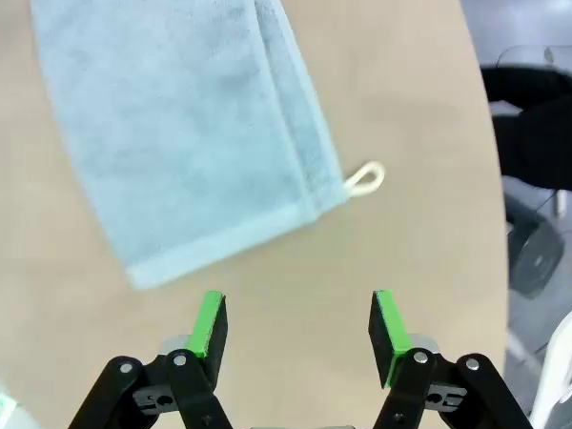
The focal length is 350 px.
How far does the camera sit from the towel at <180, 126>? (Unit: meters) Number only.
Answer: 0.230
From this vantage point, how far off is pixel <499, 272>? (Unit: meters) Number only.
Answer: 0.326
What's the z-distance of pixel <138, 29> from the camera? (Unit: meters) Number only.
Answer: 0.203
Depth of pixel <221, 207> from the viewer? (Unit: meters) Number only.
Answer: 0.254
